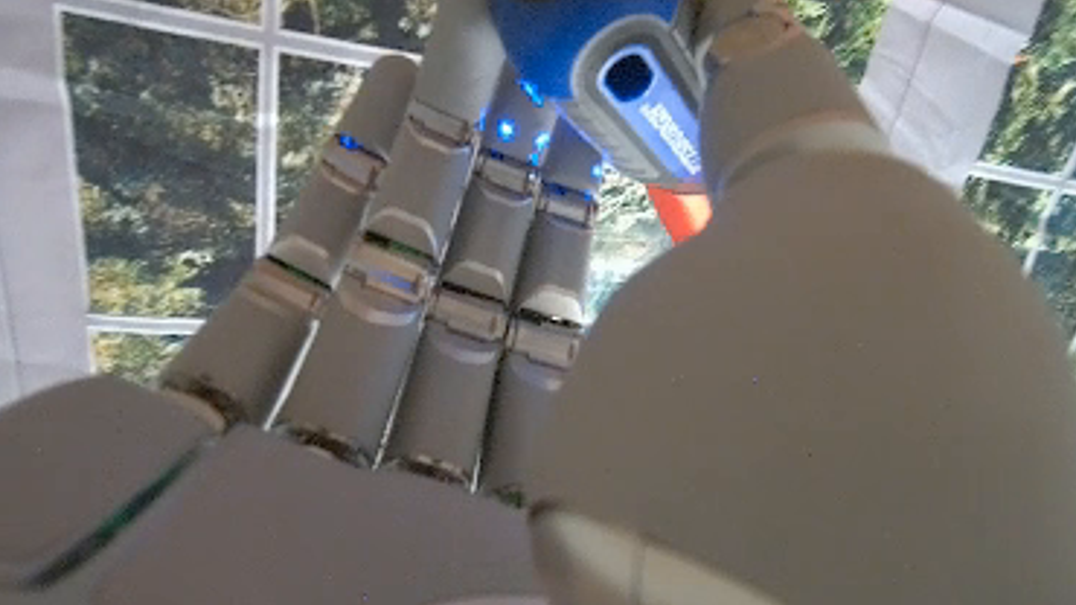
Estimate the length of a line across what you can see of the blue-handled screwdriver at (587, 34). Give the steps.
True span ~ 3.0 cm
Endpoints: (498, 34), (681, 34)
Span in the image = 681 - 498 = 183 px
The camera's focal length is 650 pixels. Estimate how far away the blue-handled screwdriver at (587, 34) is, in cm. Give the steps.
Depth = focal length * true span / span in the image = 650 * 3.0 / 183 = 10.7 cm
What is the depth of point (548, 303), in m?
0.126
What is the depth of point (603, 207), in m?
0.514
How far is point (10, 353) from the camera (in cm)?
46.0
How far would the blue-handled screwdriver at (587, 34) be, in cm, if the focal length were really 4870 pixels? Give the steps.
Depth = focal length * true span / span in the image = 4870 * 3.0 / 183 = 79.8 cm
